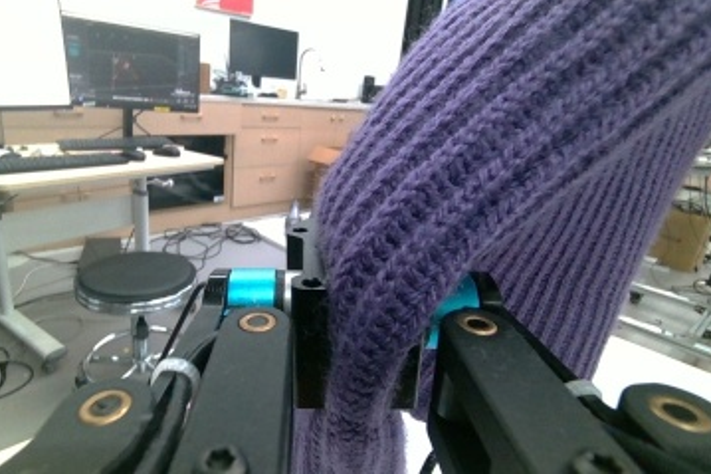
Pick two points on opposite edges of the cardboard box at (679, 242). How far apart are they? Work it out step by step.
Real size ≈ 36.8 cm
Edge pixels: (672, 268), (689, 213)
Size in the image = √((689 − 672)² + (268 − 213)²) = 58 px
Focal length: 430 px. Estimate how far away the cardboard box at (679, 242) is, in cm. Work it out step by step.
Distance from the camera = focal length × real size / size in the image = 430 × 36.8 / 58 = 272.8 cm
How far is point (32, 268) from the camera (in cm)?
212.9
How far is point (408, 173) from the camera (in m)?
0.07
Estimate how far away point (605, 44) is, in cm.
6.4
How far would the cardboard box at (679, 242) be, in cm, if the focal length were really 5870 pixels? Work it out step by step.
Distance from the camera = focal length × real size / size in the image = 5870 × 36.8 / 58 = 3724.4 cm
